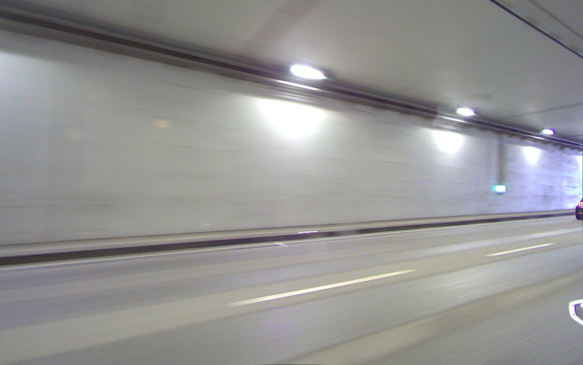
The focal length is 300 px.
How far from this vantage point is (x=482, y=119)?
51.2 ft

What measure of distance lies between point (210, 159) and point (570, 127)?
70.0 ft

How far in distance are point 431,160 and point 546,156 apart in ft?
40.9

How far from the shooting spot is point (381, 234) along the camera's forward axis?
9.63 metres

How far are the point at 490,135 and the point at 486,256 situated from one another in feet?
40.7

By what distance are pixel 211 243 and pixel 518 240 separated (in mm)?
8619

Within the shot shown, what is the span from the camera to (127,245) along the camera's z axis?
23.7 ft

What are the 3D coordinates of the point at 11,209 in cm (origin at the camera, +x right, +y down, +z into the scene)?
(-592, 50, 627)

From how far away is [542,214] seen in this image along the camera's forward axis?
16281 mm

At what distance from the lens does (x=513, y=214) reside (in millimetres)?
15233

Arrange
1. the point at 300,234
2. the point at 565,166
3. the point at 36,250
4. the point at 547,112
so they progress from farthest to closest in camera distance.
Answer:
the point at 565,166 → the point at 547,112 → the point at 300,234 → the point at 36,250

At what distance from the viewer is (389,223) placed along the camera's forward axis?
37.2 ft

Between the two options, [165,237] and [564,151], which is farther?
[564,151]

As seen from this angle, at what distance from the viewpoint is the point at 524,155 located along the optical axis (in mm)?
18325

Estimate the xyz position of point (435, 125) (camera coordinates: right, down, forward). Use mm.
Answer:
(6587, -2613, 13841)

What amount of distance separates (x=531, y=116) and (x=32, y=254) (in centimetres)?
2039

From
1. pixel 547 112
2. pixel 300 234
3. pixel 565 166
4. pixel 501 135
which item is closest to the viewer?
pixel 300 234

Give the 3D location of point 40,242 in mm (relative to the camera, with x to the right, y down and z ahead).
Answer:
(-5489, 1211, 6481)

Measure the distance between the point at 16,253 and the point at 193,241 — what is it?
3.55 m

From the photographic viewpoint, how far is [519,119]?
1578cm

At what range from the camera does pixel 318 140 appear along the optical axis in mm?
10372

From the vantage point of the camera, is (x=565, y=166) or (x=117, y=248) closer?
(x=117, y=248)
